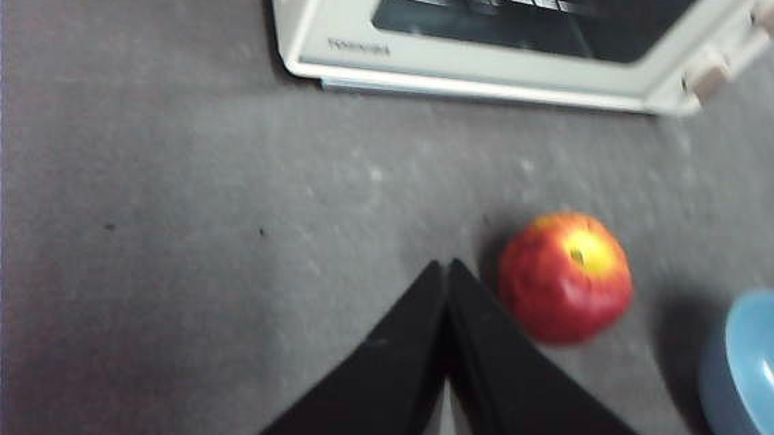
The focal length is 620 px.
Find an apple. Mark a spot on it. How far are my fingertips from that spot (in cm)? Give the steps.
Where the fingertips would meet: pixel (452, 276), depth ≈ 12.3 cm
Apple: pixel (565, 289), depth ≈ 32.9 cm
Ahead = object depth - fingertip depth = 32.9 - 12.3 = 20.6 cm
Right of the fingertips ≈ 6.2 cm
Down from the fingertips ≈ 5.7 cm
Total distance = √(ahead² + right² + down²) = √(20.6² + 6.2² + 5.7²) = 22.3 cm
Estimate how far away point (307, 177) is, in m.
0.378
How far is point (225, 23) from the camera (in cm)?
43.0
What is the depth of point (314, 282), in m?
0.337
